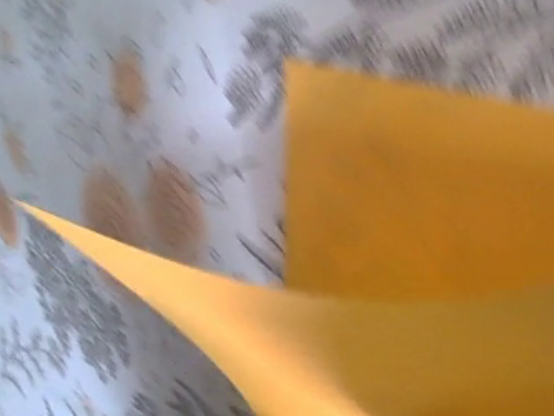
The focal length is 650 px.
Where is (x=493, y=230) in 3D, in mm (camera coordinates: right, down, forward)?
(34, 4, 99)

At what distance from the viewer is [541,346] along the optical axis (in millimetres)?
85

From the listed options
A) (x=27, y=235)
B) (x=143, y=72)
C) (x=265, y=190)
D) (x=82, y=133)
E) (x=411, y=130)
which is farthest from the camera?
(x=27, y=235)

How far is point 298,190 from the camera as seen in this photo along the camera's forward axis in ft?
0.447

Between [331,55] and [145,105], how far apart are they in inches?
2.89

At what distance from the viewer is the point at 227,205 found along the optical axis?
0.521 feet

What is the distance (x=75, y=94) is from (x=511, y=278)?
158 mm

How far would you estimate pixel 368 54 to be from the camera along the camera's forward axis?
0.371 feet

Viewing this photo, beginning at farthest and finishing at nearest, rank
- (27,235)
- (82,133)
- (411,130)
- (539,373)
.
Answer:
(27,235), (82,133), (411,130), (539,373)

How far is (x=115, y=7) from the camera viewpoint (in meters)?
0.180

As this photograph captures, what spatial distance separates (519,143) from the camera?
9.3 cm

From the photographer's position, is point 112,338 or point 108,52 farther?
point 112,338

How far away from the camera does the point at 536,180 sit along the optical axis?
0.299 feet

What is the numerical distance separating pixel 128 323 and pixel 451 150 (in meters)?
0.147

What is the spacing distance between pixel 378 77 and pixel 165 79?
72 millimetres

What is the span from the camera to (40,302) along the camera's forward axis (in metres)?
0.287

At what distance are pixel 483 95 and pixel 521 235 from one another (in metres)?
0.022

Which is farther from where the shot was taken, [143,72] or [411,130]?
[143,72]

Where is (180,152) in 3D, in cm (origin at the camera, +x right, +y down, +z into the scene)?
(-2.4, -1.4, 17.0)

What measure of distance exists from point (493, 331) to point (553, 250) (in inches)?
0.59

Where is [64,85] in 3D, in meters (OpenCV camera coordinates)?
(-0.066, -0.038, 0.218)

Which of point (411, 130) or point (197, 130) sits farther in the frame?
point (197, 130)

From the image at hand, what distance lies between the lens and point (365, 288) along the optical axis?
4.97 inches
